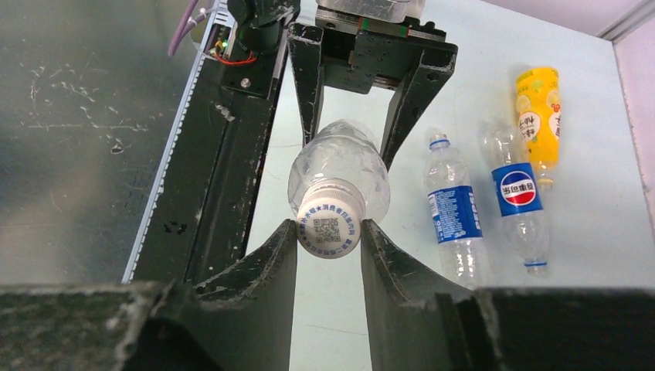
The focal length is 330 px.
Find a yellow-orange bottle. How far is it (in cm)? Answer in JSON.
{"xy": [537, 85], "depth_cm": 56.2}
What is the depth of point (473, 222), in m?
0.46
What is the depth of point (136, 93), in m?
0.47
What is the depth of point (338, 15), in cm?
19.8
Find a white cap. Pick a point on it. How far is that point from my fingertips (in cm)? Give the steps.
Where the fingertips would meet: pixel (328, 226), depth ≈ 14.9 cm
White cap: pixel (330, 210), depth ≈ 14.2 cm
Ahead = object depth - fingertip depth = 14.2 - 14.9 = -0.7 cm
Right of the fingertips ≈ 0.1 cm
Down from the fingertips ≈ -0.7 cm
Total distance = √(ahead² + right² + down²) = √((-0.7)² + 0.1² + (-0.7)²) = 1.0 cm
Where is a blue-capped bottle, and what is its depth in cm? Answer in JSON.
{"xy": [524, 220], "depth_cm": 49.9}
